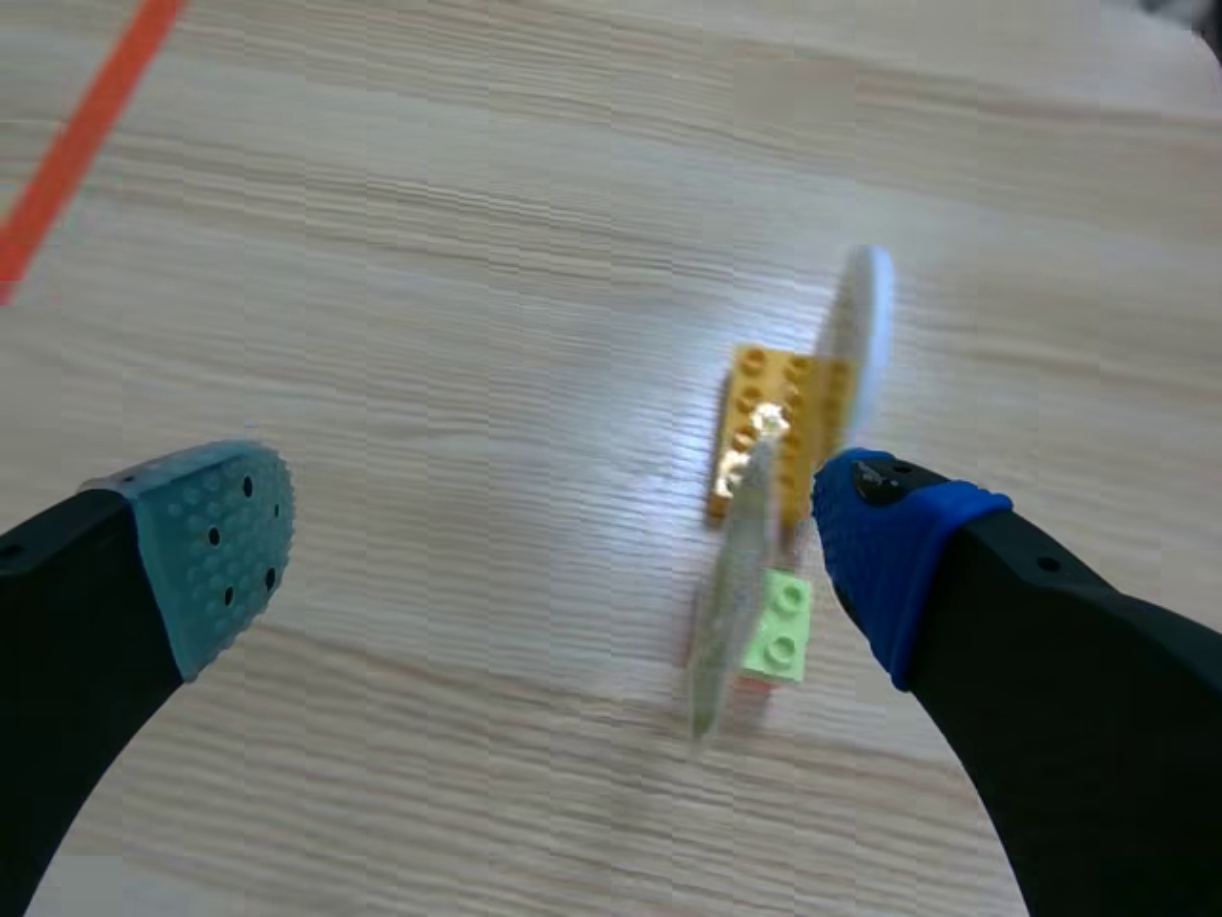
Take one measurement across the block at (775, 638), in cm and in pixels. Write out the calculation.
Actual size ≈ 3.7 cm
Edges: (769, 678), (788, 569)
Size in pixels = √((788 − 769)² + (678 − 569)²) = 111 px
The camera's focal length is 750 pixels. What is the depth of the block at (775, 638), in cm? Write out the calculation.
Distance = focal length × actual size ÷ size in pixels = 750 × 3.7 ÷ 111 = 25.0 cm
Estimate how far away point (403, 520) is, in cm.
28.7
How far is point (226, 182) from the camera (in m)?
0.34
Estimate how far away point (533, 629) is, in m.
0.28
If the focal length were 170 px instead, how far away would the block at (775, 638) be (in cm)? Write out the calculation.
Distance = focal length × actual size ÷ size in pixels = 170 × 3.7 ÷ 111 = 5.7 cm
